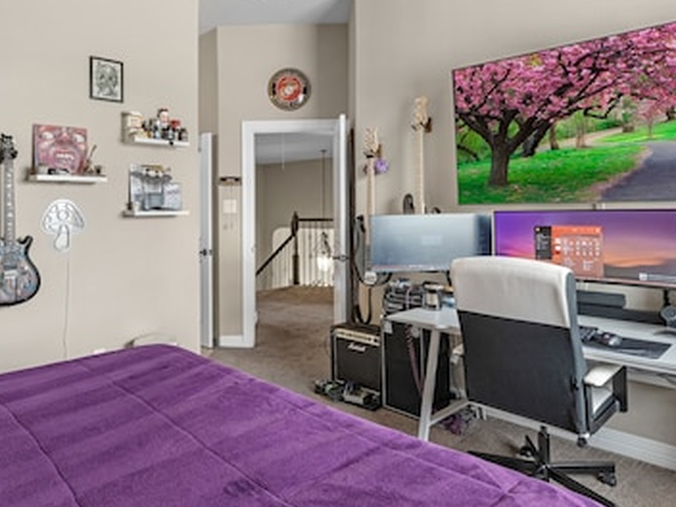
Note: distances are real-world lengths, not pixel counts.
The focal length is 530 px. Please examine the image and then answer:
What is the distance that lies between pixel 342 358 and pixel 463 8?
93.2 inches

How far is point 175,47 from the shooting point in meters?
3.51

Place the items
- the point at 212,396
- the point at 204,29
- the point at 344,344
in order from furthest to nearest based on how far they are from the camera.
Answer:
the point at 204,29
the point at 344,344
the point at 212,396

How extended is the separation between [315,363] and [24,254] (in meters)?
2.38

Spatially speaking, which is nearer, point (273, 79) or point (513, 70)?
point (513, 70)

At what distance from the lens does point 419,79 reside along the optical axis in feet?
11.7

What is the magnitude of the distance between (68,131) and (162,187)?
0.69m

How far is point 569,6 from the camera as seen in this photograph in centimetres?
295

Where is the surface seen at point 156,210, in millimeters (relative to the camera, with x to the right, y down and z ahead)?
(-1204, -285, 3368)

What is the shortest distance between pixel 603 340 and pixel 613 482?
688 millimetres

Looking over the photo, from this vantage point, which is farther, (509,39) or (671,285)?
(509,39)

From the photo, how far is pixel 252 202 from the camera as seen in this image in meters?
4.99

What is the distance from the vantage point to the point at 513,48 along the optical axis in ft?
10.3

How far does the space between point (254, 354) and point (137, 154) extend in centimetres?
210

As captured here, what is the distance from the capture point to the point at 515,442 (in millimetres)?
2920

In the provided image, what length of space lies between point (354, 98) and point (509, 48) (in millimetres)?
1240

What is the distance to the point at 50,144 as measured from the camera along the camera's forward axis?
2890 millimetres

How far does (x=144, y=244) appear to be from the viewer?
3.40 metres

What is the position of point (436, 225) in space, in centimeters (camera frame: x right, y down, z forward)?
(57, -17, 321)

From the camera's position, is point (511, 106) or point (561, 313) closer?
point (561, 313)

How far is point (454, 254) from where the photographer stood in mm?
3166

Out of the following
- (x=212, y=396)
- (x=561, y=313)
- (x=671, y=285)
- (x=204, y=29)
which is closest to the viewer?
(x=212, y=396)

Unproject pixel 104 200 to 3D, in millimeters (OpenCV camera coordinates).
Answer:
(-1468, -331, 3168)
